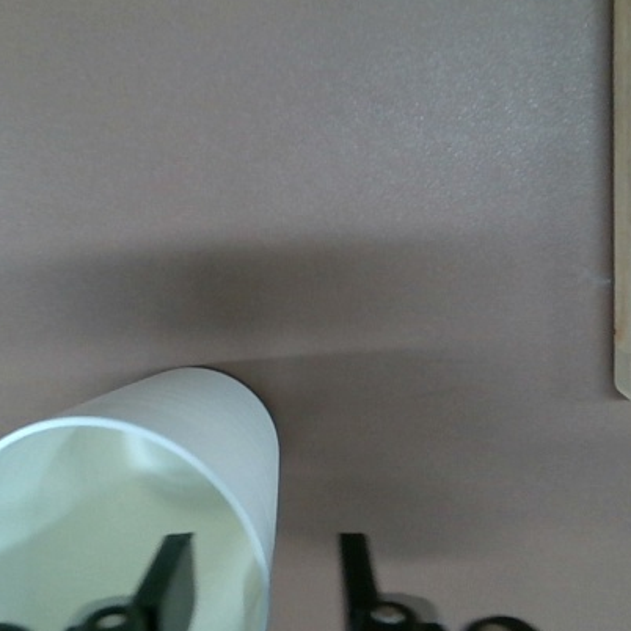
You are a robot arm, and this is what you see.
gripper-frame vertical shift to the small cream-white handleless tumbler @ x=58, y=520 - up 0.006m
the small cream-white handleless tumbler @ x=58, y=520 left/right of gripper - left
